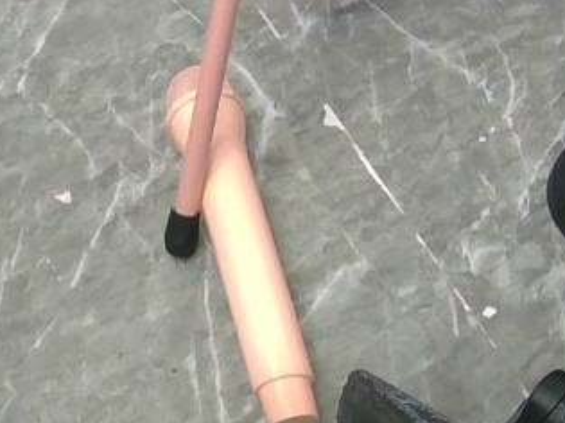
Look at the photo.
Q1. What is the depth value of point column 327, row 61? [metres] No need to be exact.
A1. It's roughly 0.55 m from the lens.

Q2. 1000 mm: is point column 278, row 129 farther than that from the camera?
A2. nope

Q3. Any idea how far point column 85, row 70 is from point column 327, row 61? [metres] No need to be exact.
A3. Estimated: 0.17 m.

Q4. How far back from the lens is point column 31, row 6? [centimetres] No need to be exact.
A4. It's about 60 cm away.

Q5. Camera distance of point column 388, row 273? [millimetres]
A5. Around 445 mm.

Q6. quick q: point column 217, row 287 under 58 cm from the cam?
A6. yep

